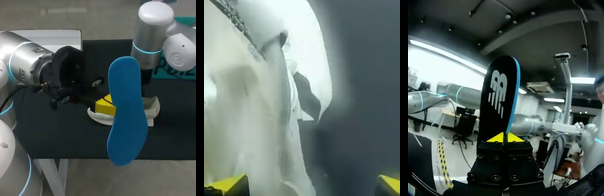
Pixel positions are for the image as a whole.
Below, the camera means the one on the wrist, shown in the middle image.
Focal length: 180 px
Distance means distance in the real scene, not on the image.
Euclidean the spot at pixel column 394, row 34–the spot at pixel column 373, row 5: 5.1 cm
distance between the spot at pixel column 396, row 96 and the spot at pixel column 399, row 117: 2.6 cm
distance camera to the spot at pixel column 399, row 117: 19.1 cm
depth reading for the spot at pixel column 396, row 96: 19.5 cm
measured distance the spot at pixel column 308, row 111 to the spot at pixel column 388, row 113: 9.5 cm
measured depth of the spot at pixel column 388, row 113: 19.2 cm
